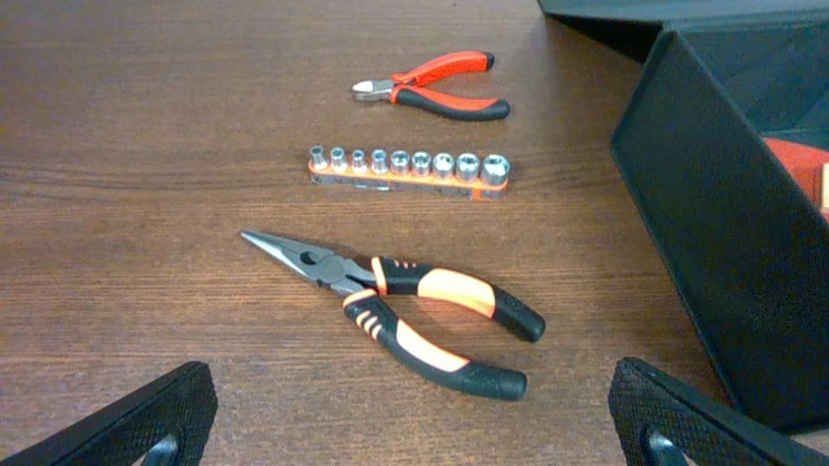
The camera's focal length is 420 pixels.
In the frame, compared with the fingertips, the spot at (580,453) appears lower.
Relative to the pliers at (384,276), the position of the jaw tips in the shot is lower.
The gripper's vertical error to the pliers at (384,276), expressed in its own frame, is 4 centimeters down.
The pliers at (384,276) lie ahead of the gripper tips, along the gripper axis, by 11 centimeters.
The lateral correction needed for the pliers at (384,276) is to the left.
